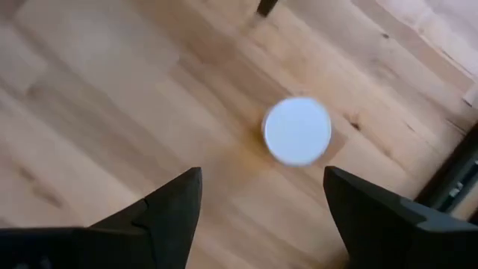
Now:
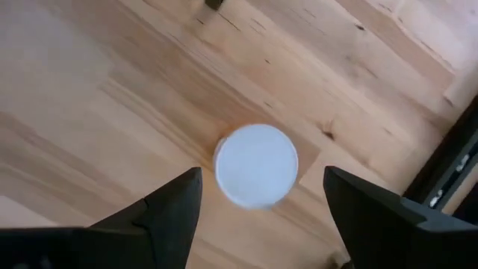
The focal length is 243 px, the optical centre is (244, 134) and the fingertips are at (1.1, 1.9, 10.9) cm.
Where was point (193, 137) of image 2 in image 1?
[237, 118]
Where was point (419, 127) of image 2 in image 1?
[439, 125]
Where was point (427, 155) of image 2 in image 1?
[447, 151]
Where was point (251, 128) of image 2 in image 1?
[291, 102]
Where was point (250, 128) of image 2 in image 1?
[290, 102]
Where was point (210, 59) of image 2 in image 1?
[257, 55]
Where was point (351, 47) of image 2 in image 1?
[376, 52]
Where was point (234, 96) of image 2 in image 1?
[274, 85]
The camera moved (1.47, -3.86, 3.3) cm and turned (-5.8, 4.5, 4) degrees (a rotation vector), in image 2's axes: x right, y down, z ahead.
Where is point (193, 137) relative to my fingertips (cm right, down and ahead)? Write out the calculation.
Match in image 1: (237, 118)
Lens distortion: small
Without the rotation = (237, 118) rotated by (5.8, -4.5, -4) degrees = (216, 94)
Shift in y = 94 - 137 = -43 px
Pixels from centre = 94 - 134 = -40 px
Depth = (focal length * move down - pixels from centre * move ahead) / shift = (243 * (-3.86) - (-40) * 3.3) / (-43) = (-937.98 - (-132)) / (-43) = -805.98 / (-43) = 18.7 cm
Right of the camera = (x - centre x) * depth / focal length = (193 - 244) * 18.7 / 243 = -3.9 cm
Down from the camera = (y - centre y) * depth / focal length = (137 - 134) * 18.7 / 243 = 0.2 cm
Offset = (right, down, depth) - fingertips = (-3.9, 0.2, 18.7) - (1.1, 1.9, 10.9) = (-5.0, -1.7, 7.8) cm
Between the fingers? no
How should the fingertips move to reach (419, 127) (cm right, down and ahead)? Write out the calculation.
Match in image 1: (439, 125)
Lens distortion: small
Without the rotation = (439, 125) rotated by (5.8, -4.5, -4) degrees = (410, 89)
Shift in y = 89 - 127 = -38 px
Pixels from centre = 89 - 134 = -45 px
Depth = (focal length * move down - pixels from centre * move ahead) / shift = (243 * (-3.86) - (-45) * 3.3) / (-38) = (-937.98 - (-148.5)) / (-38) = -789.48 / (-38) = 20.8 cm
Right of the camera: about 15.2 cm
Down from the camera: about -0.6 cm
Offset = (right, down, depth) - fingertips = (15.2, -0.6, 20.8) - (1.1, 1.9, 10.9) = (14.1, -2.5, 9.9) cm
Between the fingers? no
